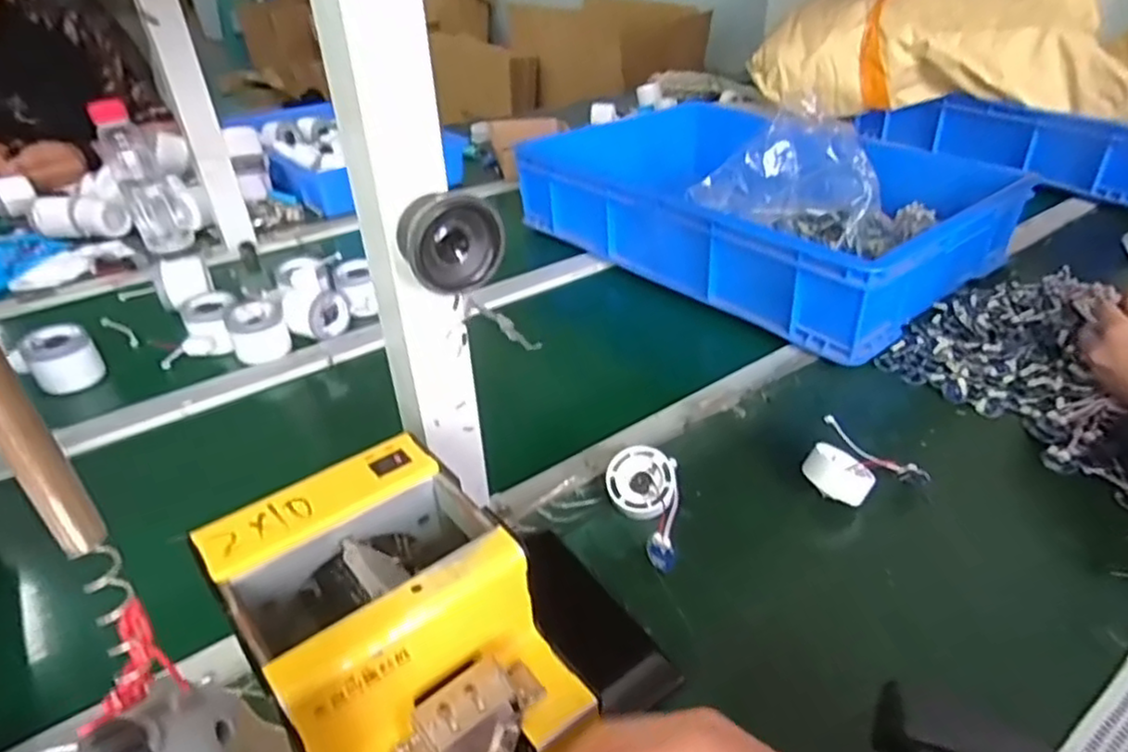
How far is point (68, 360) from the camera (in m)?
0.691
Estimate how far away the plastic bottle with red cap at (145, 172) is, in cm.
94.0
